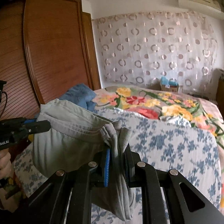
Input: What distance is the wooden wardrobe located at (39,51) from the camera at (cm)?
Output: 63.2 cm.
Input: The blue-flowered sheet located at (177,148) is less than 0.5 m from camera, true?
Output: Yes.
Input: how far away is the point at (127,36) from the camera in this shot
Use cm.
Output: 158.9 cm.
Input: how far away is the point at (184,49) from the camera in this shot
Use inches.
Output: 49.5 in.
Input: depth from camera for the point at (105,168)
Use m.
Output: 0.073 m.
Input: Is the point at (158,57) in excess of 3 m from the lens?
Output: No.
